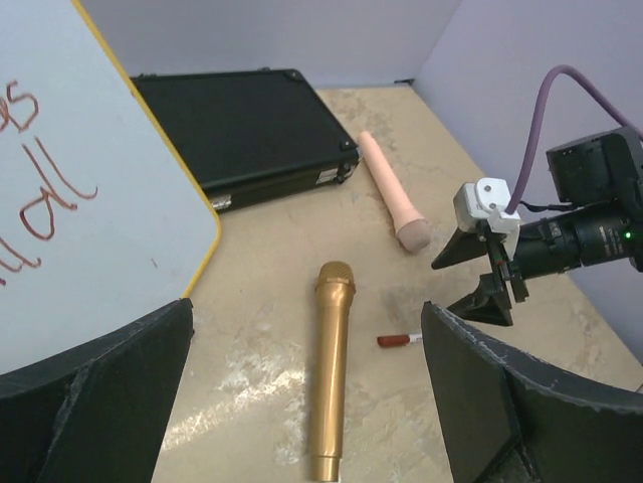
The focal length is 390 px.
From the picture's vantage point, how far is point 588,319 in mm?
653

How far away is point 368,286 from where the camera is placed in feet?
1.729

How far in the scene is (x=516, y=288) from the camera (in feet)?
1.321

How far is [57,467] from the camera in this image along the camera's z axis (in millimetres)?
75

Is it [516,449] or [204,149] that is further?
[204,149]

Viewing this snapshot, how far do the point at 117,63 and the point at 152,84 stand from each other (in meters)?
0.183

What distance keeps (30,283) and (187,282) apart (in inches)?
6.04

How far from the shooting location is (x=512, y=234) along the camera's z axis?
36.8cm

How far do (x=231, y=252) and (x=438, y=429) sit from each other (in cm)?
32.1

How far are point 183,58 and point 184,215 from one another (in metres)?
0.315

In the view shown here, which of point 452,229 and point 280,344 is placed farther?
point 452,229

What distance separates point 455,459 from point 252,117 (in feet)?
1.669

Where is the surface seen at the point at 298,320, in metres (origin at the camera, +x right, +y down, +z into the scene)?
(-0.034, 0.089, 0.463)

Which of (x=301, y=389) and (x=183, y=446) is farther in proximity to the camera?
(x=301, y=389)

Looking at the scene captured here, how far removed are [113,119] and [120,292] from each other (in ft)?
0.487

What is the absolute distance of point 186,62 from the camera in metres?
0.596

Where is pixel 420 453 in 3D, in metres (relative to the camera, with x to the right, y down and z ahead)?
(0.101, 0.228, 0.426)

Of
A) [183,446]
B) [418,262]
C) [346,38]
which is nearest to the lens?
[183,446]

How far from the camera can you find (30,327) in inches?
10.54

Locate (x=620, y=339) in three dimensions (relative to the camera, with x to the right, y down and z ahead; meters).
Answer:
(0.493, 0.160, 0.653)

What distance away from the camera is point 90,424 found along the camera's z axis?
0.084 m

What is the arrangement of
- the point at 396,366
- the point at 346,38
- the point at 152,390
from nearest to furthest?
the point at 152,390 < the point at 396,366 < the point at 346,38

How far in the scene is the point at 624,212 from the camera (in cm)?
34.7
